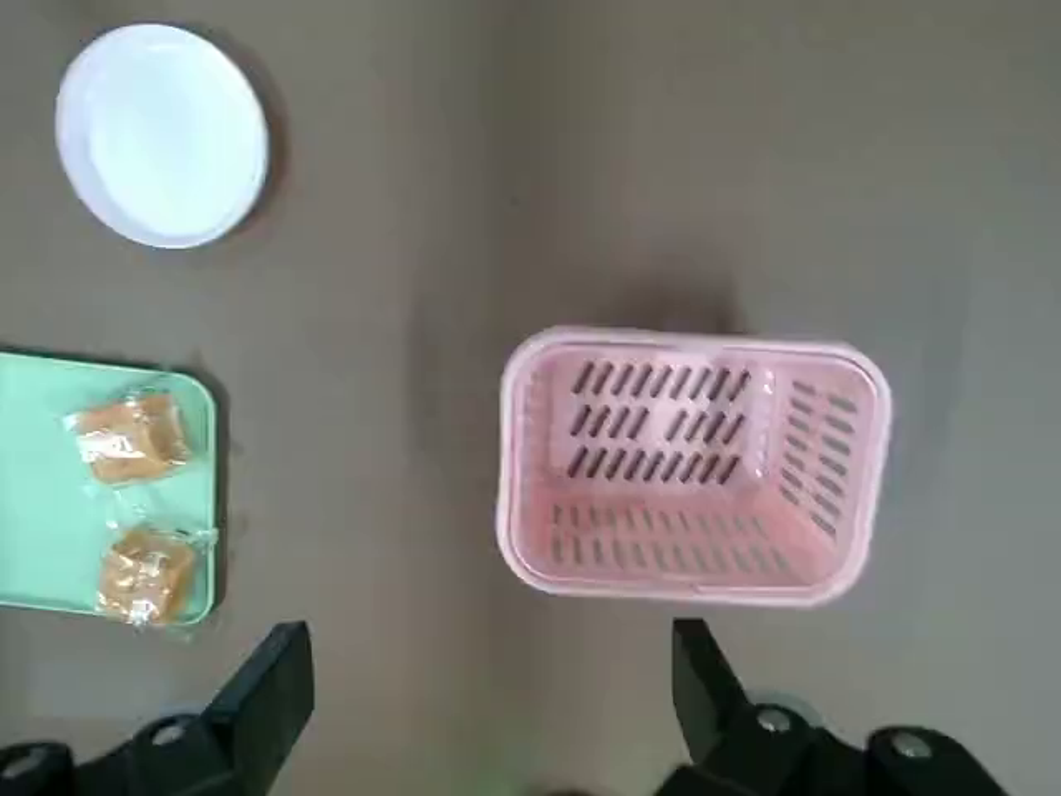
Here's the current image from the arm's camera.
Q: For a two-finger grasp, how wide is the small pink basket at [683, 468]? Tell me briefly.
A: Just about 27.5 cm.
